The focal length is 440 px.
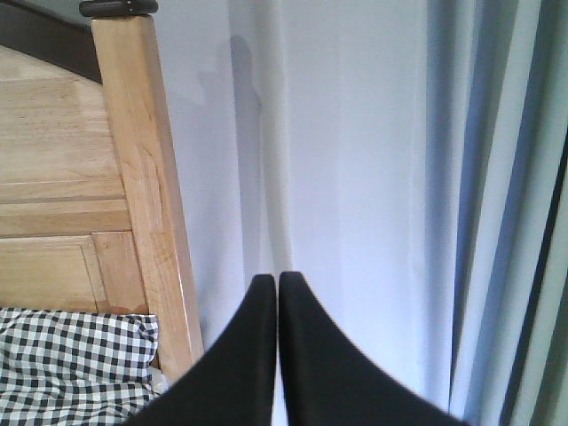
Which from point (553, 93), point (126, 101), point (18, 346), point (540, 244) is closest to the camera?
point (126, 101)

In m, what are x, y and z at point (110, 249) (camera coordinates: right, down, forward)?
(-0.240, 0.082, 0.650)

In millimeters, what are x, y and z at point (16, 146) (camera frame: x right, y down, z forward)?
(-346, -64, 599)

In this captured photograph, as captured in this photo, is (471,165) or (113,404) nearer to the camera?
(113,404)

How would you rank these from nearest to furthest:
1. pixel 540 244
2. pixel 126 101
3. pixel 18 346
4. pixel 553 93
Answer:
pixel 126 101 < pixel 18 346 < pixel 553 93 < pixel 540 244

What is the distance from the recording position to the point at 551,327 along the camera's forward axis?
0.86 meters

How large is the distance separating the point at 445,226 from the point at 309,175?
279 millimetres

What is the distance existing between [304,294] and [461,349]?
0.97 m

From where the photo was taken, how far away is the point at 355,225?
838 millimetres

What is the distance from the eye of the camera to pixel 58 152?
59.8cm

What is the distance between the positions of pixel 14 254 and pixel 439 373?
86.5 cm

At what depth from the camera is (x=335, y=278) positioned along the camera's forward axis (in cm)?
89.5

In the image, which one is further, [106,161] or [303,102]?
[303,102]

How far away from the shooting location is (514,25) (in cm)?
68.0

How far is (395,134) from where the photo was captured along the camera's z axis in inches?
29.92

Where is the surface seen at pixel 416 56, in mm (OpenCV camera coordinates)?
(228, -221, 711)

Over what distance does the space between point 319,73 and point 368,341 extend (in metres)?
0.57

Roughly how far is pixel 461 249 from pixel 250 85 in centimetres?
50.7

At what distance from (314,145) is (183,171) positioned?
0.25m

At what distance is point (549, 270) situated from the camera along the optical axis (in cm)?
81.0

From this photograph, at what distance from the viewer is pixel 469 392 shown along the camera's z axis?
1001mm

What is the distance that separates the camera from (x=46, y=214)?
2.076ft
